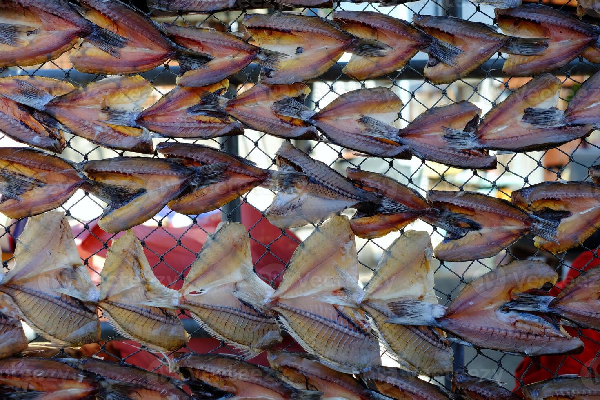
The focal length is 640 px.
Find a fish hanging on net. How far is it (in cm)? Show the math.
Pixel: (494, 315)
Edge pixels: (390, 306), (583, 342)
Size in the image = √((583 - 390)² + (342 - 306)²) = 196 px
True size ≈ 22.0 cm
Depth = focal length · true size / size in the image = 640 · 22.0 / 196 = 71.8 cm
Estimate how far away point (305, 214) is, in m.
0.71
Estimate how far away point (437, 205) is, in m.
0.73
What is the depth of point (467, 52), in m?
0.73
